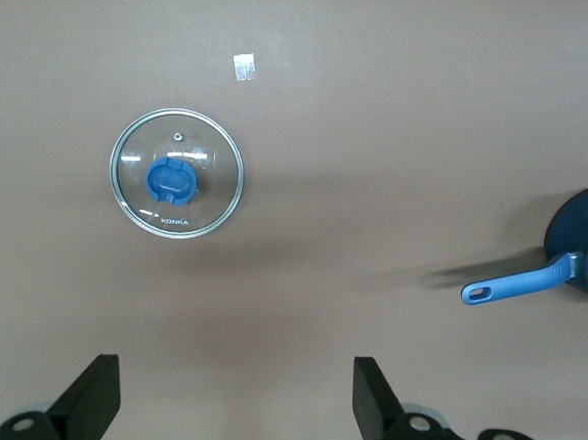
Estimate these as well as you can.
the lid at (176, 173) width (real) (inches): 6.8
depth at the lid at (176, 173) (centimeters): 47.1
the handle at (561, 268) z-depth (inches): 19.6
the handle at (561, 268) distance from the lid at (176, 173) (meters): 0.496
